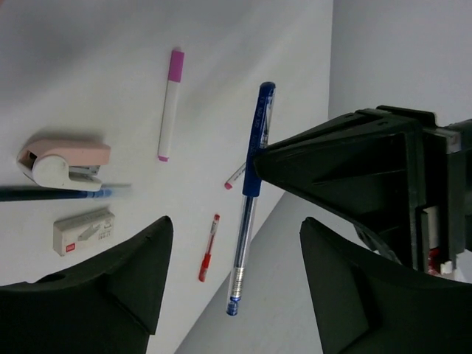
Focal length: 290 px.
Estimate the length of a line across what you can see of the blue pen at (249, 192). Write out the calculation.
True size ~ 14.9 cm
Opposite edges: (231, 315), (267, 82)
Size in the image = sqrt((267 - 231)**2 + (315 - 82)**2) = 236 px
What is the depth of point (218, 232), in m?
0.55
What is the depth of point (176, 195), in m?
0.40
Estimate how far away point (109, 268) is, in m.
0.08
